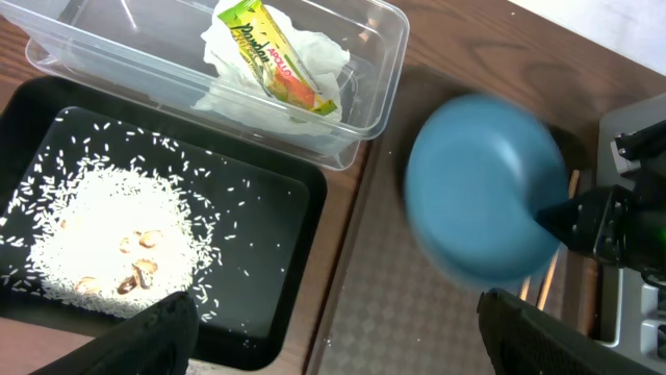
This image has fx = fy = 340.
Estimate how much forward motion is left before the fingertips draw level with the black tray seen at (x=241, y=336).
14.9 centimeters

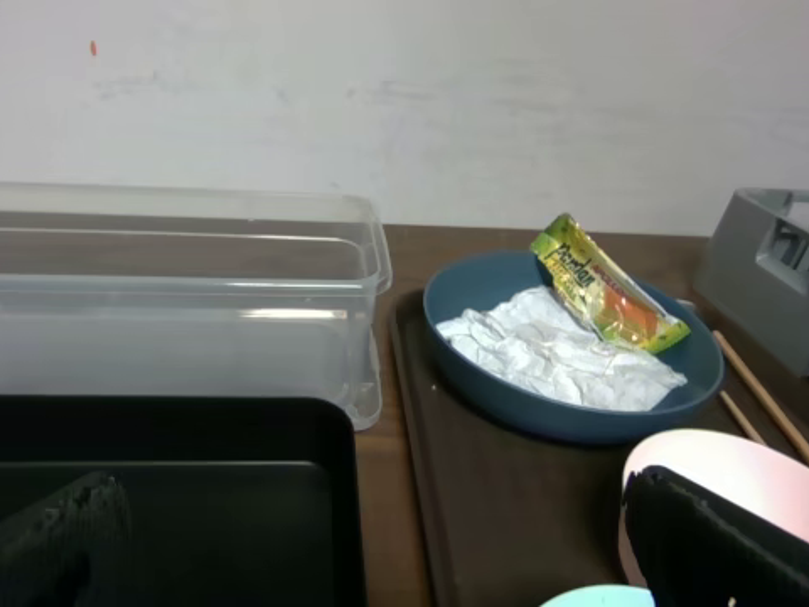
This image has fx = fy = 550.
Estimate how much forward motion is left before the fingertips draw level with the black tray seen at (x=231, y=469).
16.3 centimeters

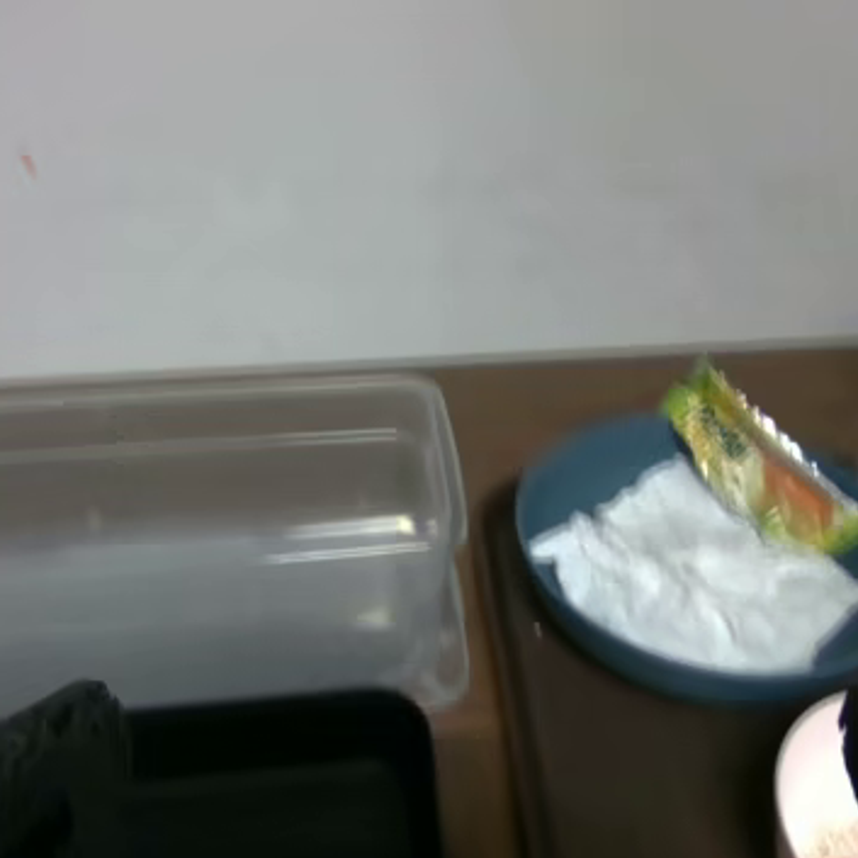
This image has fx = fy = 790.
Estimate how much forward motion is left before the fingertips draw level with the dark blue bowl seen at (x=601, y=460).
35.8 centimeters

